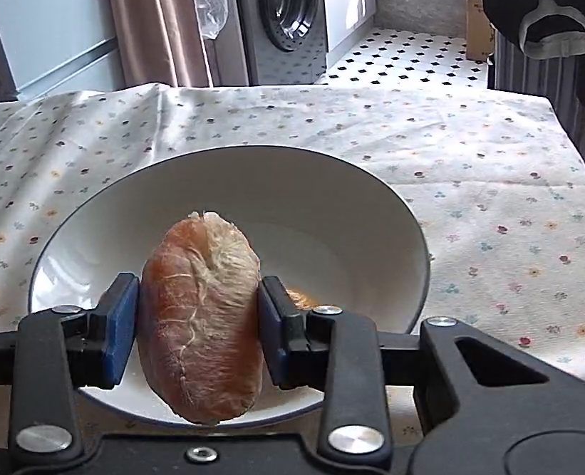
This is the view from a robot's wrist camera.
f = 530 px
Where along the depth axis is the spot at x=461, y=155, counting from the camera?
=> 39 centimetres.
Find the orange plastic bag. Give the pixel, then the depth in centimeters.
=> I can't see the orange plastic bag here.
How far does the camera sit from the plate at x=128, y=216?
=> 32 centimetres.
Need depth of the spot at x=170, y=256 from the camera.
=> 13 centimetres.
